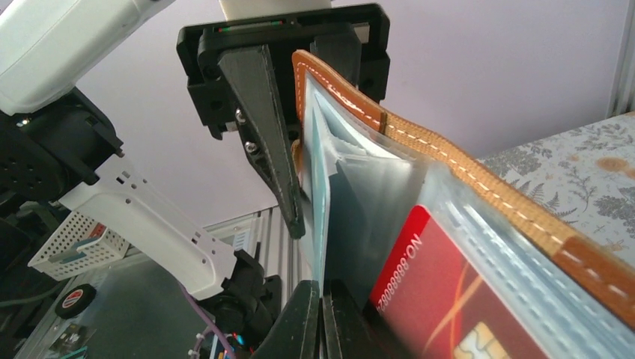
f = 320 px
Which is farther away in this picture, the point at (34, 60) or the point at (242, 191)? Format: JSON
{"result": "point at (242, 191)"}
Compared with the point at (437, 163), is the point at (588, 155) farther from the camera? Format: JSON
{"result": true}
Checking: how far is the point at (278, 85) from my camera right now? Use centimetres. Format: JSON
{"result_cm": 15}
camera to the point at (483, 28) distance pls
Use centimetres. Format: JSON
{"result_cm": 56}
So how far is the point at (483, 28) from the point at (395, 179)? Use centimetres. Format: JSON
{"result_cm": 62}
Estimate the camera's range to the point at (395, 179). Use centimetres. Format: JSON
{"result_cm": 8}
What's the as-the-crow-flies distance from the point at (437, 163) to the point at (242, 191)? Use centimetres. Format: JSON
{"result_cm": 70}
